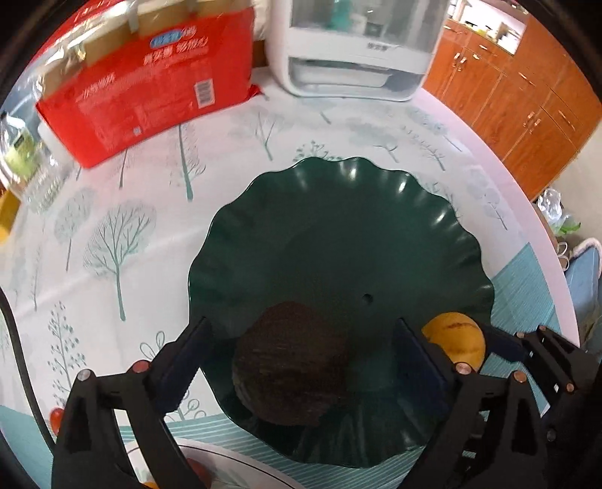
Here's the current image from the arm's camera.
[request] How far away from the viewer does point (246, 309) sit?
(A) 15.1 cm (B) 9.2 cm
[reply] (A) 15.1 cm
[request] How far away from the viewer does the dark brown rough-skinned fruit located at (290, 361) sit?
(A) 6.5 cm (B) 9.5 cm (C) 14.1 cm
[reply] (B) 9.5 cm
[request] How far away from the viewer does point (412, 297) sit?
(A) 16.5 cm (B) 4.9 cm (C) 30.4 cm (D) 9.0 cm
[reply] (A) 16.5 cm
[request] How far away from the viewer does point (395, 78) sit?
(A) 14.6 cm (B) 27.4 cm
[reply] (B) 27.4 cm
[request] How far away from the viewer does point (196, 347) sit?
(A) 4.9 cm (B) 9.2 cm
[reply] (B) 9.2 cm
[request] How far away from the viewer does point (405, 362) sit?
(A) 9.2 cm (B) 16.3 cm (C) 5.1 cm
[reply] (A) 9.2 cm
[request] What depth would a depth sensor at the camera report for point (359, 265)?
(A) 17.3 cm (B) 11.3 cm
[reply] (A) 17.3 cm
